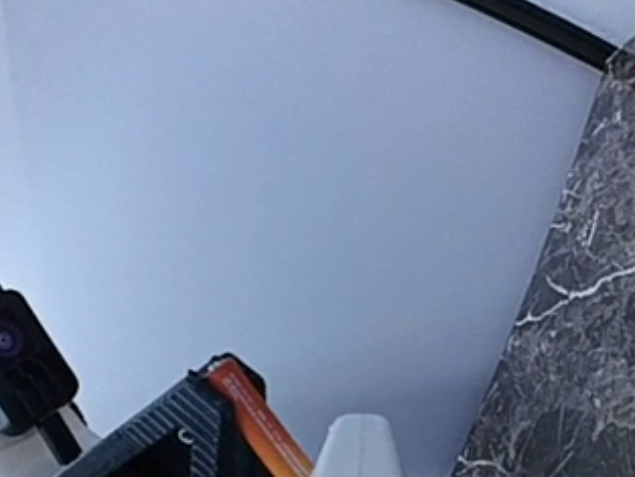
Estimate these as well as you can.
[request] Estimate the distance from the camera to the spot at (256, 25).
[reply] 32.6 in
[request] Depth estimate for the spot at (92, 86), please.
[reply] 31.9 in
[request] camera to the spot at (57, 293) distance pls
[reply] 30.6 in
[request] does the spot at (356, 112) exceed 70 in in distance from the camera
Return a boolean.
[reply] false
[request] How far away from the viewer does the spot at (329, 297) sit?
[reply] 31.1 in
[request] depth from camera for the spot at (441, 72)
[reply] 32.7 in
